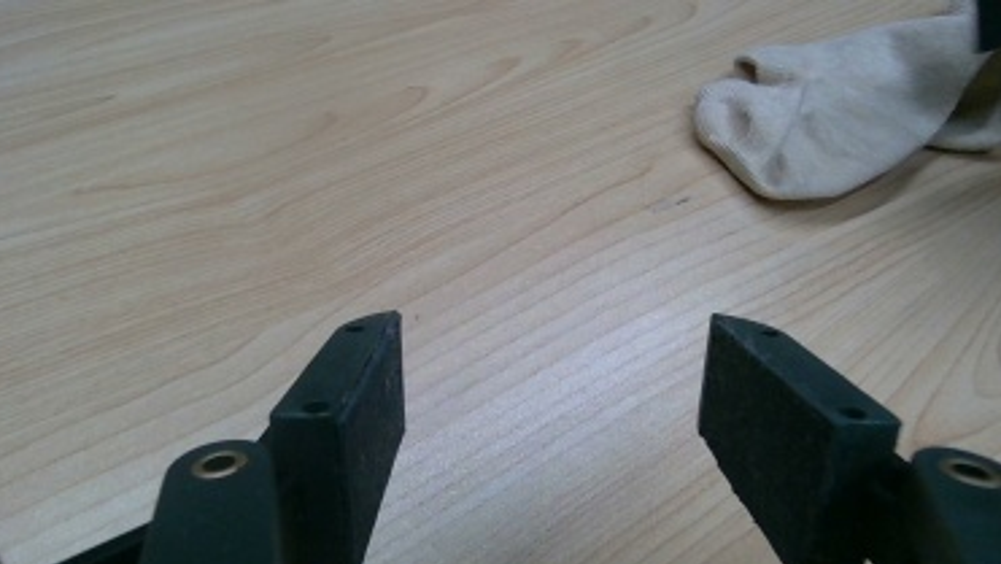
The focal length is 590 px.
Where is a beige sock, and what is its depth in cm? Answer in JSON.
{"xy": [843, 101], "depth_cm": 23.6}
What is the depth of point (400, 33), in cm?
28.7
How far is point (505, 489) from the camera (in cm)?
14.9
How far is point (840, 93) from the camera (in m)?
0.238
